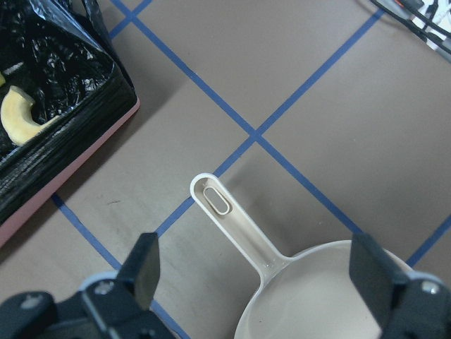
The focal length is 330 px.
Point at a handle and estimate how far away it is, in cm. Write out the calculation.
Position in the image: (210, 194)
Edges: (194, 179), (277, 273)
Span in the image = √((277 − 194)² + (273 − 179)²) = 125 px
Physical span ≈ 12.8 cm
Depth = focal length × physical span ÷ span in the image = 330 × 12.8 ÷ 125 = 33.8 cm
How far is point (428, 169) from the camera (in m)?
0.339
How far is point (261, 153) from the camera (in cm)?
34.5
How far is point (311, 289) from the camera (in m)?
0.333
